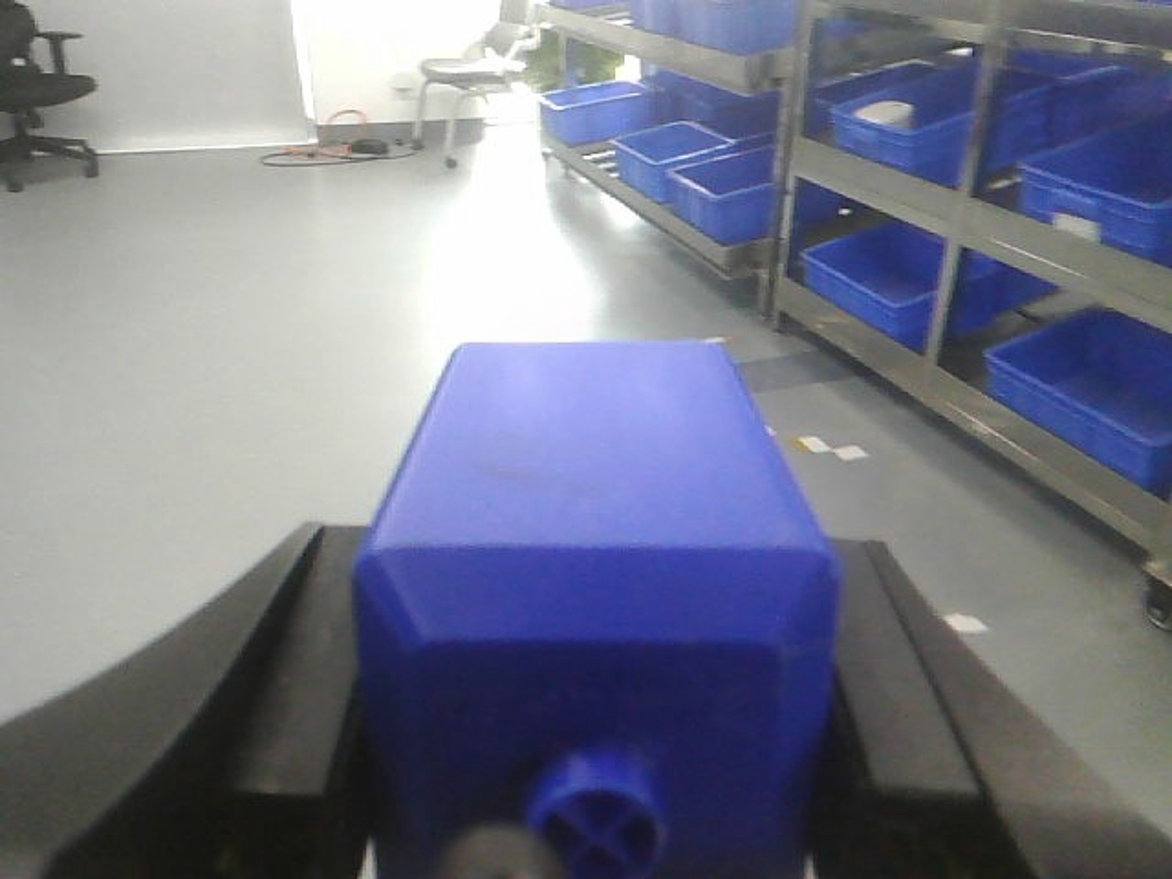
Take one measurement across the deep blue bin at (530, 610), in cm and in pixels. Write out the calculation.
Physical size ≈ 4.1 cm
Edges: (356, 610), (834, 610)
Apparent size = 834 − 356 = 478 px
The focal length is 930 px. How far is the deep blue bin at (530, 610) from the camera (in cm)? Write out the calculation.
Depth = focal length × physical size ÷ apparent size = 930 × 4.1 ÷ 478 = 8.0 cm
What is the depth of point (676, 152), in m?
3.37
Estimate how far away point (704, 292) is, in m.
2.95
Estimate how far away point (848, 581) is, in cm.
9.9
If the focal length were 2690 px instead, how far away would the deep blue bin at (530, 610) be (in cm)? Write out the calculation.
Depth = focal length × physical size ÷ apparent size = 2690 × 4.1 ÷ 478 = 23.1 cm
